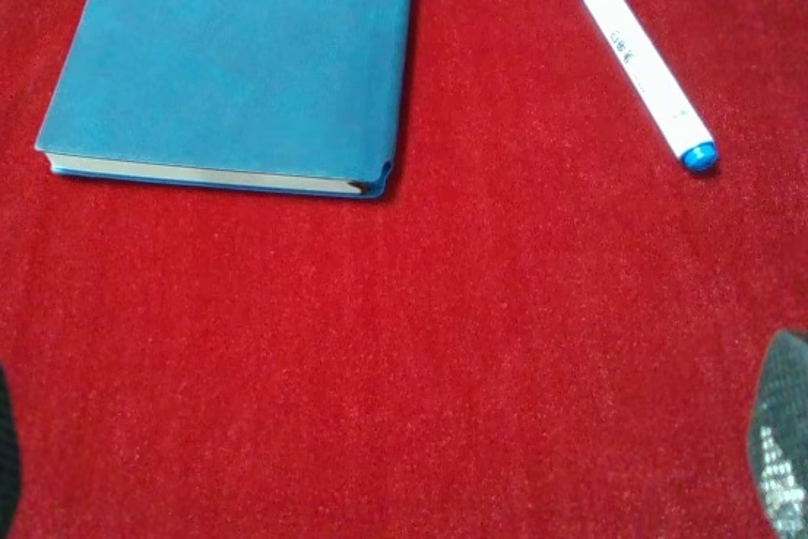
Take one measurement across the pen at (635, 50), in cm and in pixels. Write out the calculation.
Physical size ≈ 1.5 cm
Opposite edges: (620, 60), (650, 41)
Size in the image = √((650 - 620)² + (60 - 41)²) = 36 px
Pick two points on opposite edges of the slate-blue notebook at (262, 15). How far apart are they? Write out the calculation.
Physical size ≈ 15.0 cm
Opposite edges: (88, 1), (407, 28)
Size in the image = √((407 - 88)² + (28 - 1)²) = 320 px
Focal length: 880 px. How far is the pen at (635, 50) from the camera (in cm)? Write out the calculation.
Depth = focal length · physical size / size in the image = 880 · 1.5 / 36 = 36.7 cm
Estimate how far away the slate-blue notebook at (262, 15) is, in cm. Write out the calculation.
Depth = focal length · physical size / size in the image = 880 · 15.0 / 320 = 41.2 cm
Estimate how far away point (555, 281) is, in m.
0.361
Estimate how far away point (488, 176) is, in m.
0.387
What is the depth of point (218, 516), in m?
0.315
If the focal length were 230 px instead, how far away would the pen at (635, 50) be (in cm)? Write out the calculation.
Depth = focal length · physical size / size in the image = 230 · 1.5 / 36 = 9.6 cm
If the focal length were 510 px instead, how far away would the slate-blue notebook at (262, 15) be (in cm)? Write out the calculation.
Depth = focal length · physical size / size in the image = 510 · 15.0 / 320 = 23.9 cm
